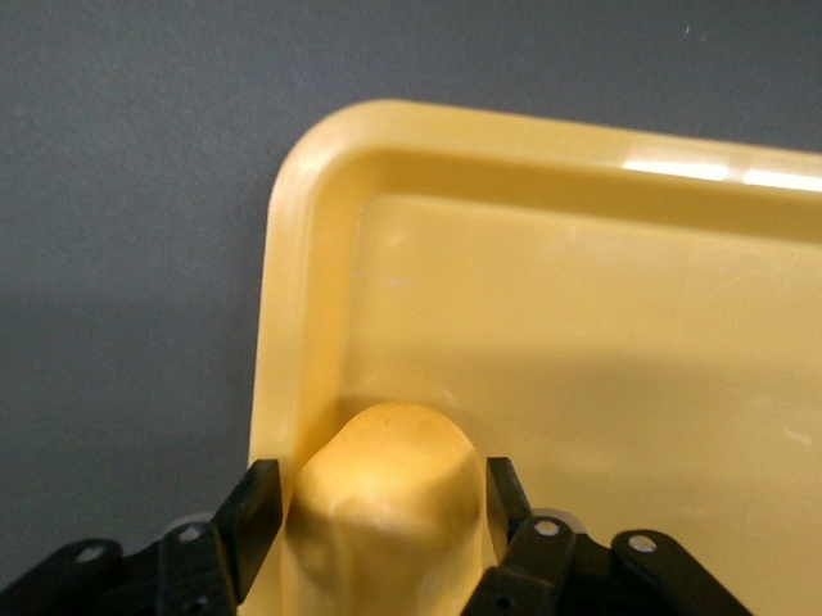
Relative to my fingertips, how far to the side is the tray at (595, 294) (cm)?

Right 7.7 cm

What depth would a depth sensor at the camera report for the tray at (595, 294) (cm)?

~18.3 cm

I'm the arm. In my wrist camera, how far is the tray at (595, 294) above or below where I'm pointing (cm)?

Up 6.7 cm

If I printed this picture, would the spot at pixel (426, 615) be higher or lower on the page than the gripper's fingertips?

Lower

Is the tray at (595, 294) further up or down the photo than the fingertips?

Up

